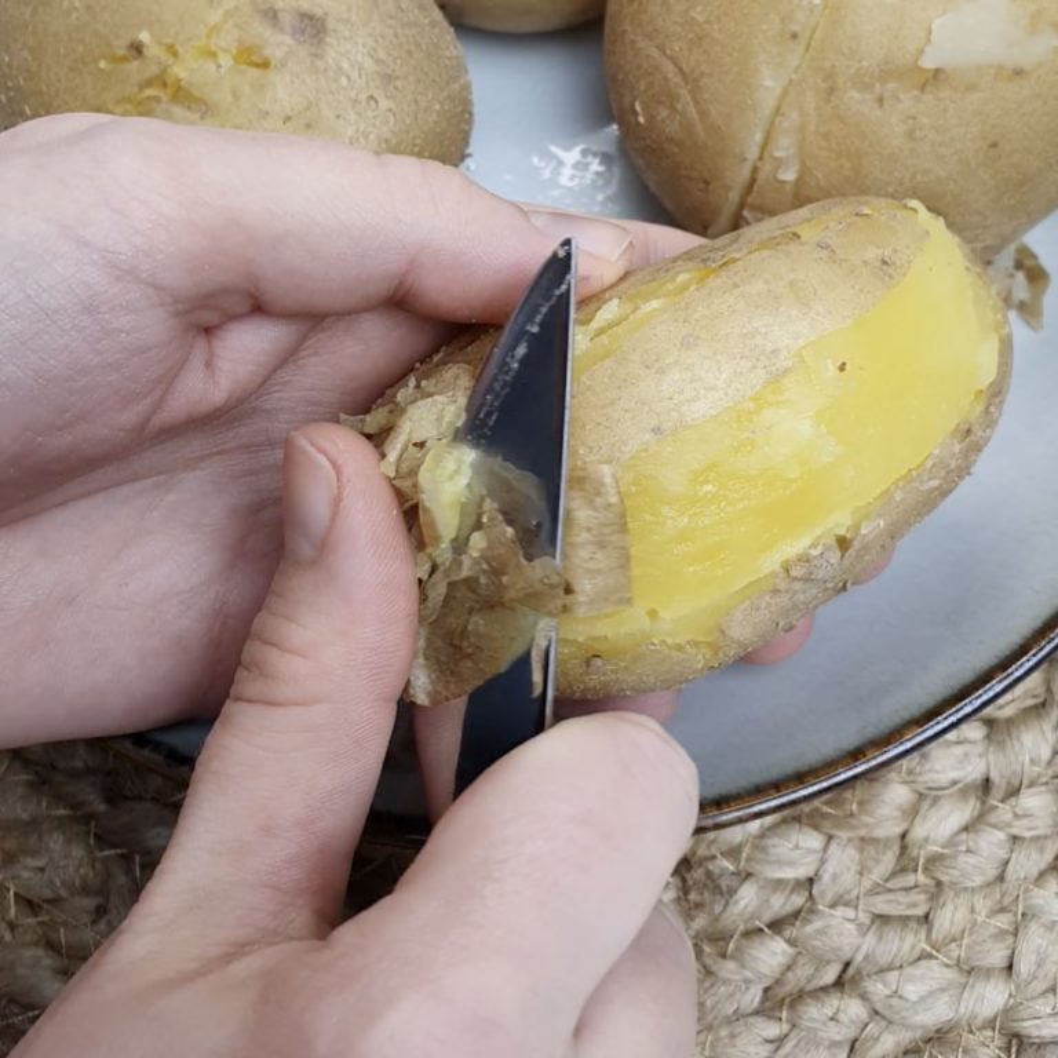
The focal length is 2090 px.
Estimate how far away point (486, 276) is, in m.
0.344
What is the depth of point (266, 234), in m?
0.331
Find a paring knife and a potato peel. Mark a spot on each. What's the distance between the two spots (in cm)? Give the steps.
Paring knife: at (535, 451), depth ≈ 30.4 cm
Potato peel: at (458, 543), depth ≈ 31.3 cm
Difference in the image plane ≈ 1.8 cm
Depth difference = 31.3 - 30.4 = 0.9 cm
Straight-line distance = sqrt(difference in the image plane^2 + depth difference^2) = sqrt(1.8^2 + 0.9^2) = 2.0 cm
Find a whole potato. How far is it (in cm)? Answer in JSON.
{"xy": [710, 452], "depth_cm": 31.3}
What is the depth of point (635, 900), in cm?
28.2
